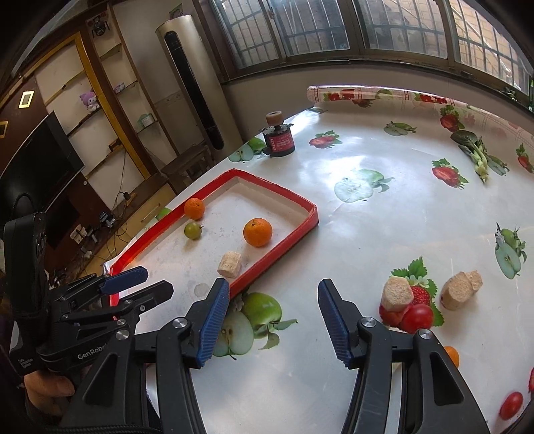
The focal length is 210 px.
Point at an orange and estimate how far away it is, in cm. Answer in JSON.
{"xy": [258, 229], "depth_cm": 24.2}
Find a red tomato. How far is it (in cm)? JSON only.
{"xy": [420, 317], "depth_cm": 12.8}
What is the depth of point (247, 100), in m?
1.707
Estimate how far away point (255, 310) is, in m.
0.207
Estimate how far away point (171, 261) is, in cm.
28.4
